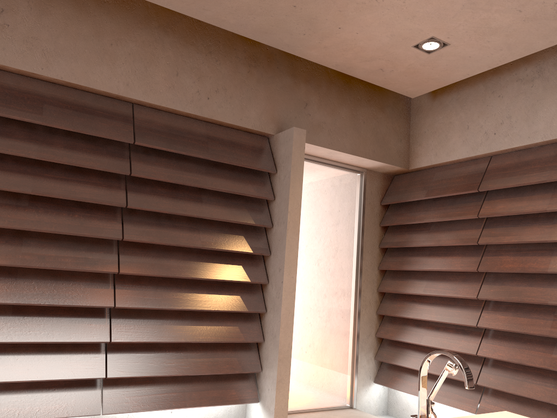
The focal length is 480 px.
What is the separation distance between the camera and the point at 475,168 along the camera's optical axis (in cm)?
361

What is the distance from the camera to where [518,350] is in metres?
3.06

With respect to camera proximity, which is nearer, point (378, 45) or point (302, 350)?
point (378, 45)

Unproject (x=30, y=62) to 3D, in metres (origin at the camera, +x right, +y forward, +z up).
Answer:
(-1.36, 2.64, 0.80)

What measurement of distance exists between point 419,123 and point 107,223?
8.84ft

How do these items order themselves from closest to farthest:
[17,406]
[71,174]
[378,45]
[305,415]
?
[17,406] → [71,174] → [378,45] → [305,415]

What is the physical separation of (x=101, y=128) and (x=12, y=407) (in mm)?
1522

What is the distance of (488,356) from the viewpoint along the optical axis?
3185 millimetres

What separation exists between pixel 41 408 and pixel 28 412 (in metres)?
0.06

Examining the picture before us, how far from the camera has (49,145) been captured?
2.62 meters

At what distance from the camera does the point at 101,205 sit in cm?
279

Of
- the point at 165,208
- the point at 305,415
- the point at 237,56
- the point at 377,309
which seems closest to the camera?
the point at 165,208

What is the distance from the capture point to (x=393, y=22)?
9.17 ft

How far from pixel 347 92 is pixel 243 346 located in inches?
83.0

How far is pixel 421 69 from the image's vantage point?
3.37m

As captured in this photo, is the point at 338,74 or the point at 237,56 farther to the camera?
the point at 338,74

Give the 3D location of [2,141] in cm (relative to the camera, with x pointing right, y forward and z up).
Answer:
(-142, 249, 35)

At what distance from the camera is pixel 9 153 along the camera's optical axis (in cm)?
248

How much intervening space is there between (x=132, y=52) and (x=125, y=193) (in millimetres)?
876

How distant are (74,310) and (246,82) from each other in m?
1.84

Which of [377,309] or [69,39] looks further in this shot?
[377,309]

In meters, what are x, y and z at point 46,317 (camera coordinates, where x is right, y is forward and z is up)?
(-1.23, 2.55, -0.57)

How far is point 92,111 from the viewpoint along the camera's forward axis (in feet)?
9.15
